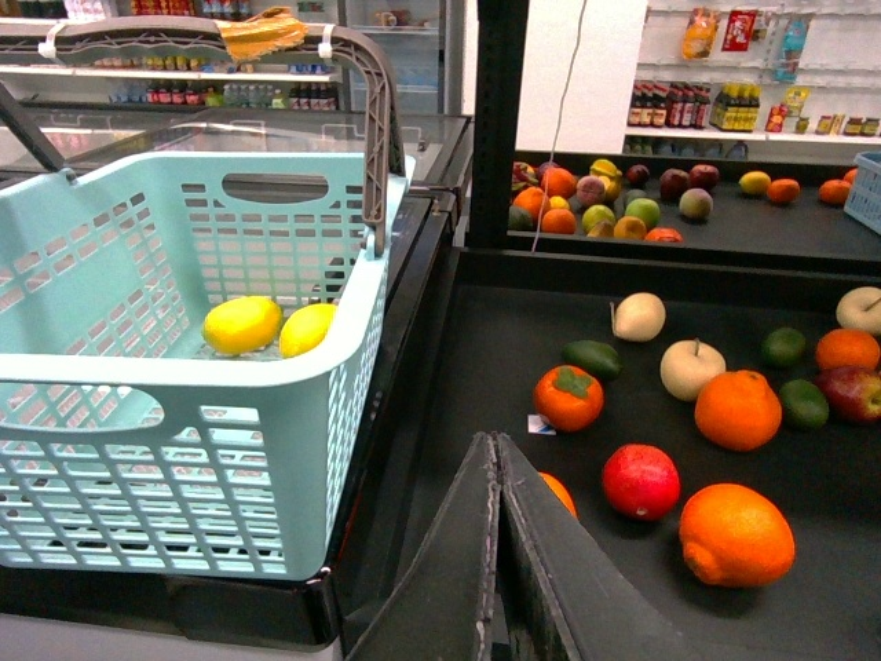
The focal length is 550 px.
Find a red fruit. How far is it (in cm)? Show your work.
Location: (640, 479)
Edges: (602, 482), (680, 482)
Span in the image = 680 - 602 = 78 px
Physical span ≈ 7.8 cm
Depth = focal length × physical span / span in the image = 550 × 7.8 / 78 = 55.0 cm
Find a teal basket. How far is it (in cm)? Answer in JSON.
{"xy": [181, 470], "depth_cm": 27.2}
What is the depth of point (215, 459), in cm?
25.9
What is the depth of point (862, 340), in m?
0.804
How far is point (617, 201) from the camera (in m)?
1.505
